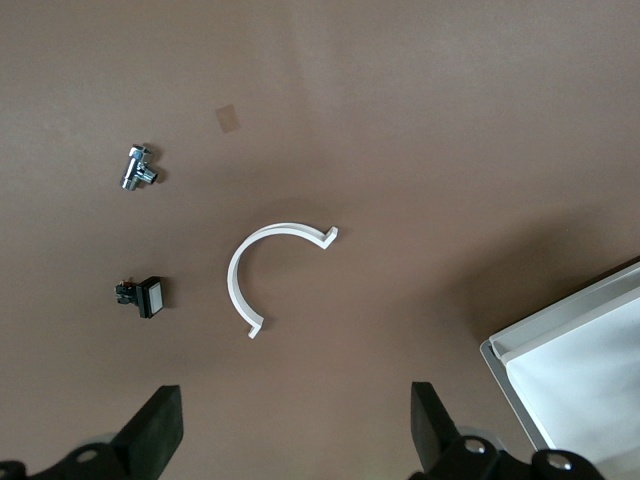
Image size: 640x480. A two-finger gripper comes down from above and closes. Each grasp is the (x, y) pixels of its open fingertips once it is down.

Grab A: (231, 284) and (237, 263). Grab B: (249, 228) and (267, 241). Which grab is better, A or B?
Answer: B

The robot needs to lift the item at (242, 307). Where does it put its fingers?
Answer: [[234, 241], [252, 253]]

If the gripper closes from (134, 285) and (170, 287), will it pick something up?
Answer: Yes

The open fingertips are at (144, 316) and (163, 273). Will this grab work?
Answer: Yes

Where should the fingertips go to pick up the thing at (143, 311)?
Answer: [[147, 269], [151, 319]]

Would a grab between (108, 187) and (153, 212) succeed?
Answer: No

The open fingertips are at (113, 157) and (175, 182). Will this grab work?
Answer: Yes

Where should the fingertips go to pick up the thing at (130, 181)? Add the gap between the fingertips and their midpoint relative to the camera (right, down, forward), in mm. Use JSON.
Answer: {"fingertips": [[122, 161], [165, 179]], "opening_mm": 58, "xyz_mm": [-229, -95, 494]}

